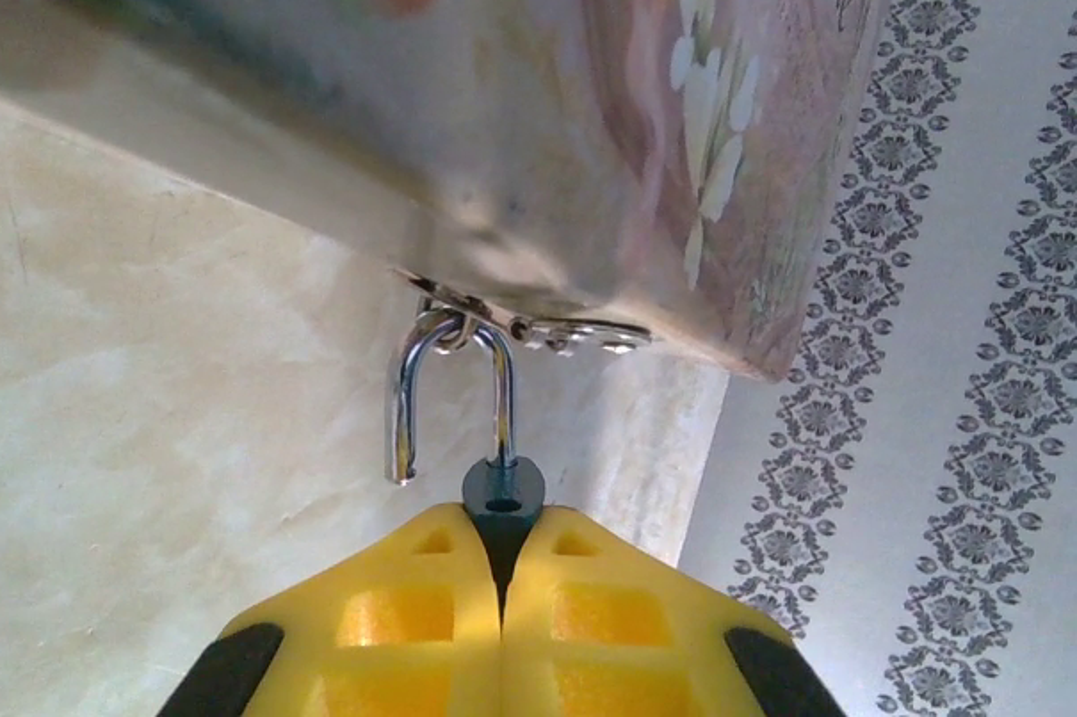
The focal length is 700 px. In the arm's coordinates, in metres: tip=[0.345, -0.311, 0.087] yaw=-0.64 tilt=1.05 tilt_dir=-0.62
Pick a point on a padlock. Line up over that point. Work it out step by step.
Padlock: pixel (504, 486)
Spot straight below the gripper: (169, 403)
Offset right in the image ≈ 0.003 m
Offset up in the image ≈ 0.008 m (measured in the arm's xy plane; from this camera angle, the point appears below the landing spot)
Image right, in the arm's axes = (cos(yaw), sin(yaw)) = (cos(-0.64), sin(-0.64)) = (0.802, -0.597)
Image up, in the arm's axes = (-sin(yaw), cos(yaw)) = (0.597, 0.802)
Move = offset right * image right + offset up * image up = 0.003 * (0.802, -0.597) + 0.008 * (0.597, 0.802) = (0.007, 0.005) m
Target = tip + move = (0.345, -0.311) + (0.007, 0.005) = (0.352, -0.306) m
Distance to move = sqrt(0.007^2 + 0.005^2) = 0.009 m
Already lined up (within 0.02 m)? 0.009 < 0.02, so yes
